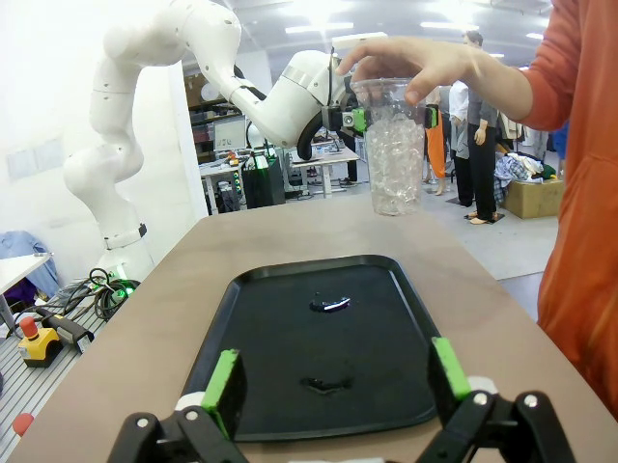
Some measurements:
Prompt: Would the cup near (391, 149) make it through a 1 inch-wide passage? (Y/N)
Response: N.

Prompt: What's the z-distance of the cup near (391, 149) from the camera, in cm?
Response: About 35.3 centimeters.

